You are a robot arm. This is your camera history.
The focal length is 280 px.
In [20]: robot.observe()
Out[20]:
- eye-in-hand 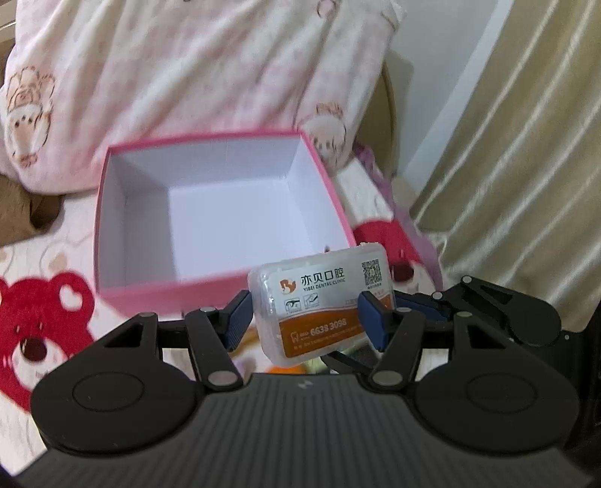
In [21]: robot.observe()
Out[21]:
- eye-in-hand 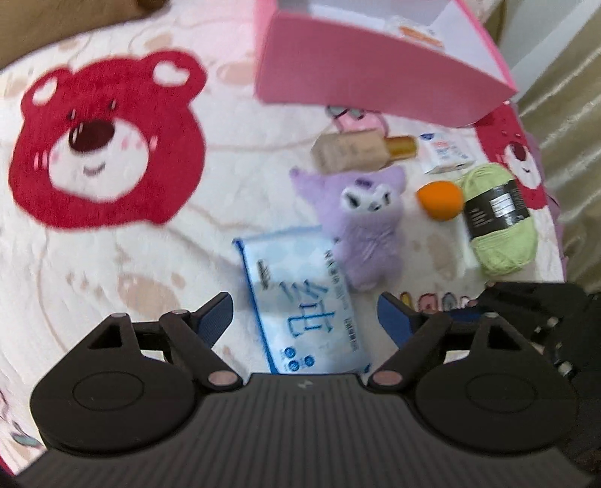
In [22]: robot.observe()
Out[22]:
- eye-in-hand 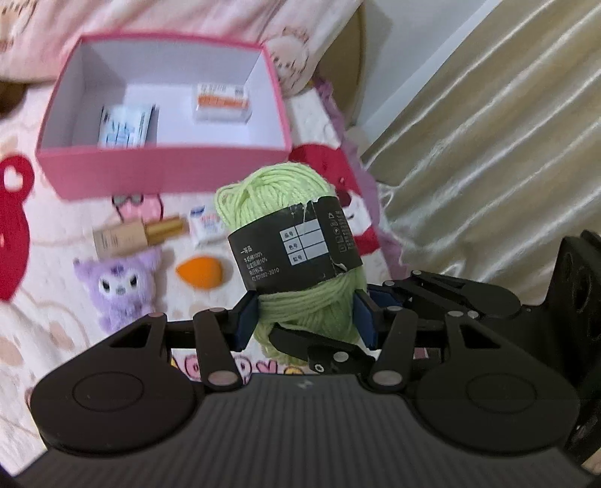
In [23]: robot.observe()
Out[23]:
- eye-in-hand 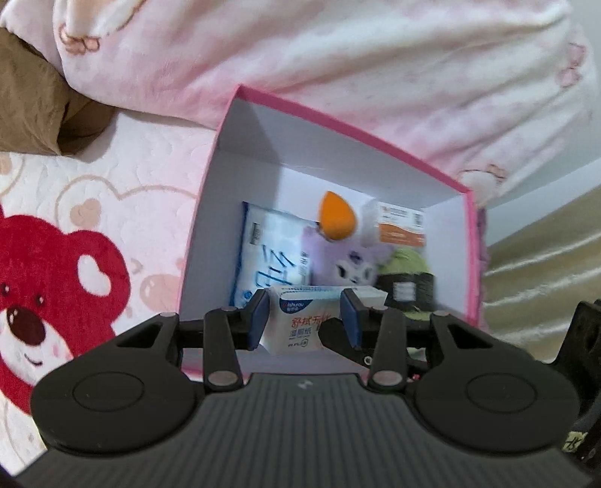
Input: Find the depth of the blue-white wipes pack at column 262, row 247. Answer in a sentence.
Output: Judging by eye, the blue-white wipes pack at column 262, row 247 is 264 mm from the camera.
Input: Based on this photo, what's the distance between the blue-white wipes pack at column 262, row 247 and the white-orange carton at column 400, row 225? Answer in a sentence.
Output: The distance separating the blue-white wipes pack at column 262, row 247 and the white-orange carton at column 400, row 225 is roughly 171 mm.
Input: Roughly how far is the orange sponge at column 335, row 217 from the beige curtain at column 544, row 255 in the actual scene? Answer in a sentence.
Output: distance from the orange sponge at column 335, row 217 to the beige curtain at column 544, row 255 is roughly 600 mm
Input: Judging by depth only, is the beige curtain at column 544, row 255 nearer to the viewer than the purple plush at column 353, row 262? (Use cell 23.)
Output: No
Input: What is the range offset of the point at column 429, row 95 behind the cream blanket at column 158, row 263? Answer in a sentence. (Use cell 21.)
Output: Seen from the camera, the point at column 429, row 95 lies further off than the cream blanket at column 158, row 263 by about 55 mm.
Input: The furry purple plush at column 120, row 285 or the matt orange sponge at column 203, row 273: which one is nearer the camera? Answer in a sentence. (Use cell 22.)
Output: Of the furry purple plush at column 120, row 285 and the matt orange sponge at column 203, row 273, the lower depth value goes to the furry purple plush.
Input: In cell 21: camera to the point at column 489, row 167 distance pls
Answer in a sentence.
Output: The estimated depth of the point at column 489, row 167 from the camera is 244 mm.
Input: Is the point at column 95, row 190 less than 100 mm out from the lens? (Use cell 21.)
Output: No
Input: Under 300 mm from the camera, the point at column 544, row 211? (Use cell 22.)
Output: No
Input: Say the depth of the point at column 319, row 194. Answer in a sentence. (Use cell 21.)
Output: The point at column 319, row 194 sits 218 mm from the camera.
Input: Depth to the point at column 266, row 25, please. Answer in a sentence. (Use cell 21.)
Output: The estimated depth of the point at column 266, row 25 from the camera is 165 mm.
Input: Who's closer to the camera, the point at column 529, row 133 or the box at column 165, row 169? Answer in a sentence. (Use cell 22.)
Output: Of the point at column 529, row 133 and the box at column 165, row 169, nearest the camera position is the box at column 165, row 169.
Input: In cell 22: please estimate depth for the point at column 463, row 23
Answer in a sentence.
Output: From the lens, the point at column 463, row 23 is about 606 mm away.
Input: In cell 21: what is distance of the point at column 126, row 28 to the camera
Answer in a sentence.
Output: The point at column 126, row 28 sits 222 mm from the camera.
